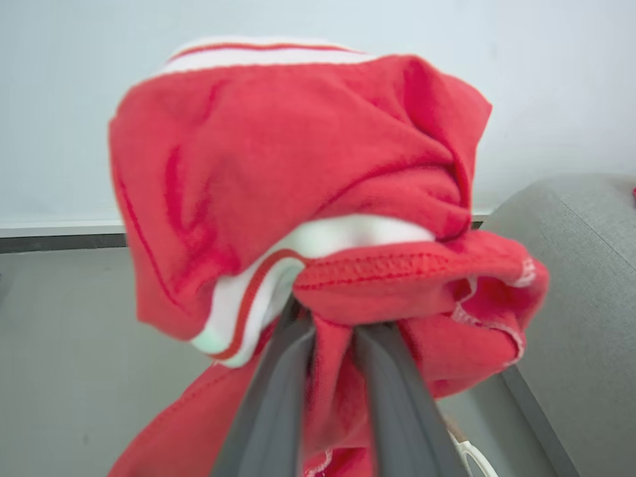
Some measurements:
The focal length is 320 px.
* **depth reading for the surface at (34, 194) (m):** 0.575
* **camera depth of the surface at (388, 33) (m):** 0.513
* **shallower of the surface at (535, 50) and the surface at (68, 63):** surface at (68, 63)
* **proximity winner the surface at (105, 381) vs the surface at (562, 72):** surface at (105, 381)
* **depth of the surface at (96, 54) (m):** 0.457
